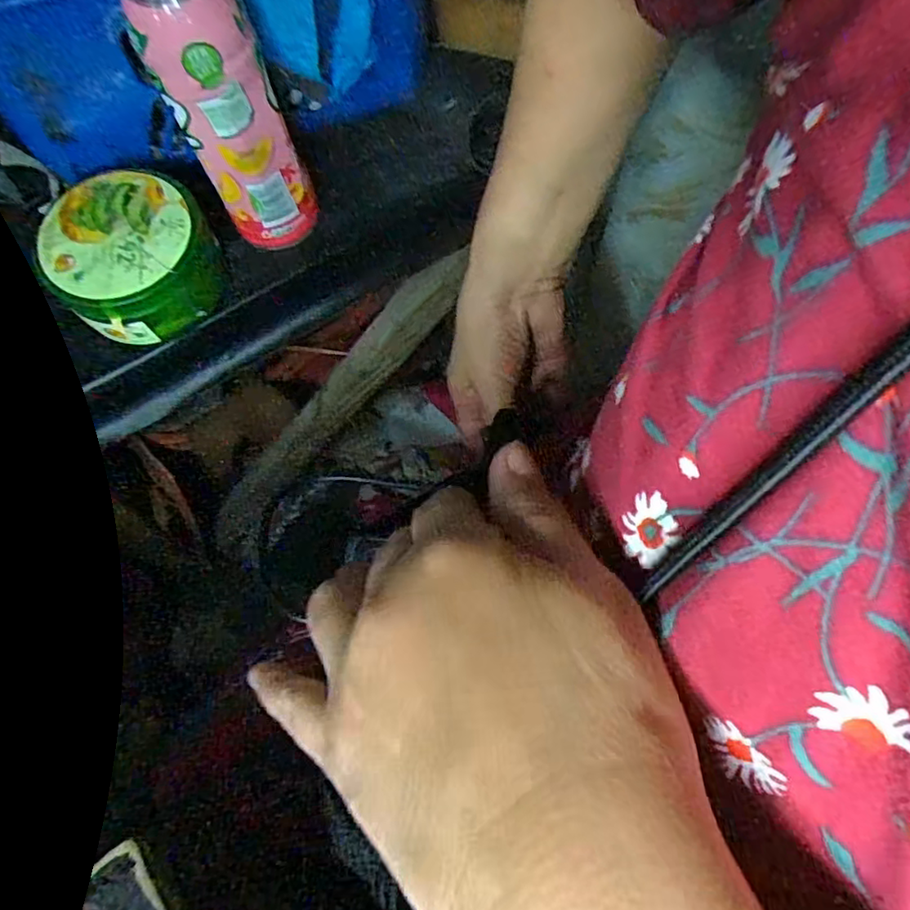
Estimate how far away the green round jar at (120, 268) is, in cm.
41.4
